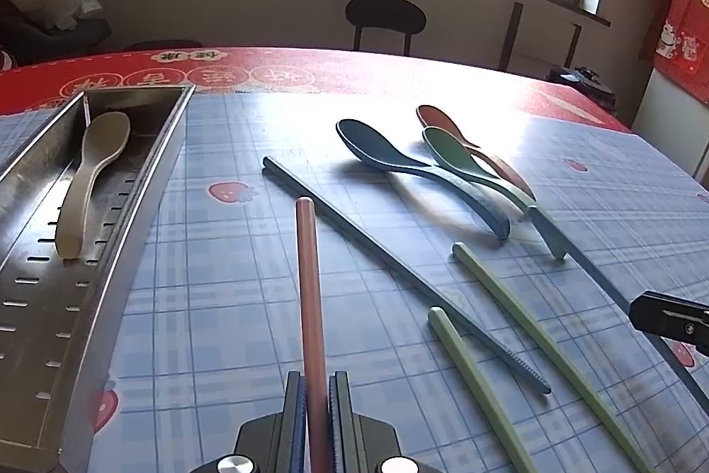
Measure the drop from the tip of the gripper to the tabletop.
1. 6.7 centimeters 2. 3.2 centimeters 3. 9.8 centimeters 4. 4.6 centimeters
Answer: 2
